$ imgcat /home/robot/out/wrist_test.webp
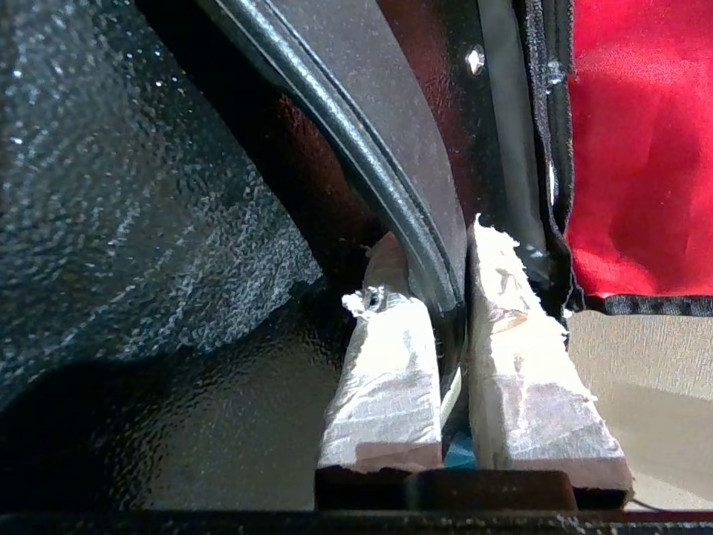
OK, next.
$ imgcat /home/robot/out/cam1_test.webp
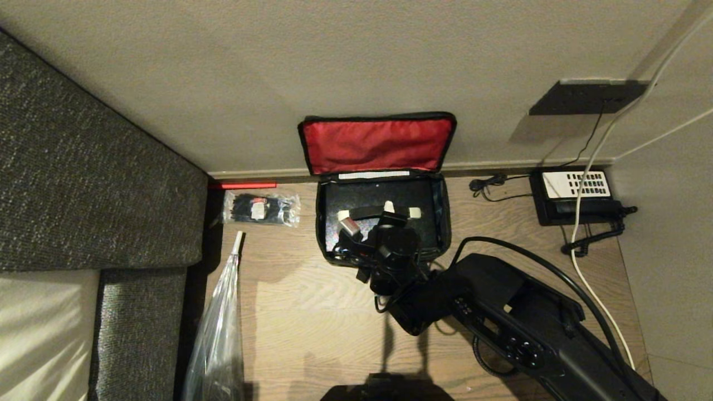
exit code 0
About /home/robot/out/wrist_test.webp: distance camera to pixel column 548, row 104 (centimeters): 16.8
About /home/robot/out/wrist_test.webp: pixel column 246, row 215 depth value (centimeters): 10.8
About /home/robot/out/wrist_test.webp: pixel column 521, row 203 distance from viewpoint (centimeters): 19.2
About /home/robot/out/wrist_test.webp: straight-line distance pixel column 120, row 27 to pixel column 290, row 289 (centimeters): 6.3
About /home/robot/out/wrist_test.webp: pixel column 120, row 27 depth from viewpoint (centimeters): 7.9
